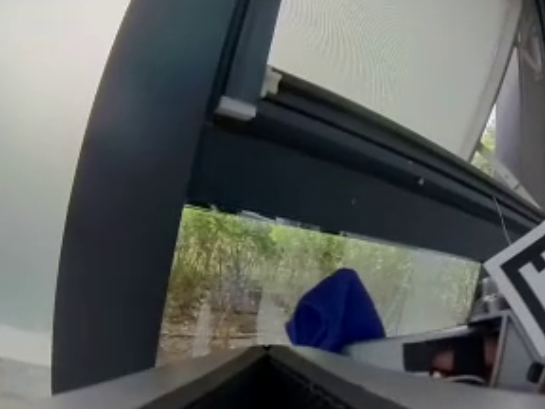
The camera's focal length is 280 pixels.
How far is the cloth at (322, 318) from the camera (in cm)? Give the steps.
Physical span ≈ 7.6 cm
Edge pixels: (286, 333), (372, 298)
Span in the image = √((372 - 286)² + (333 - 298)²) = 93 px
Distance from the camera = focal length × physical span / span in the image = 280 × 7.6 / 93 = 22.9 cm
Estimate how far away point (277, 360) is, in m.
0.10
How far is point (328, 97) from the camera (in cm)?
27.0
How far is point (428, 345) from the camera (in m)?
0.16
